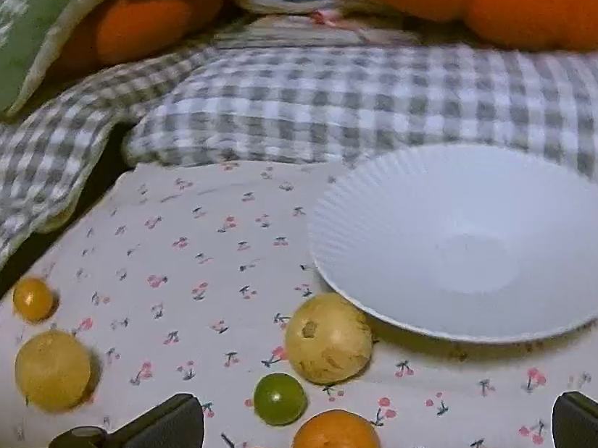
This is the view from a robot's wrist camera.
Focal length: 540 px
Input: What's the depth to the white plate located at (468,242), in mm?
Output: Roughly 383 millimeters from the viewpoint.
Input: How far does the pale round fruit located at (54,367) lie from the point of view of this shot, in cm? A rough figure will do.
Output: Its depth is about 27 centimeters.
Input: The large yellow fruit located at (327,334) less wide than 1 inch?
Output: No
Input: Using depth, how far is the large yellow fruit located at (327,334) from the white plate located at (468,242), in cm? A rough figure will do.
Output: Just about 15 centimeters.
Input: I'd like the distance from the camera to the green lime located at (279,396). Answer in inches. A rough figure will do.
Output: It's roughly 11 inches from the lens.
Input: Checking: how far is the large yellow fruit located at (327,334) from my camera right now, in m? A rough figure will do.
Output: Roughly 0.28 meters from the viewpoint.
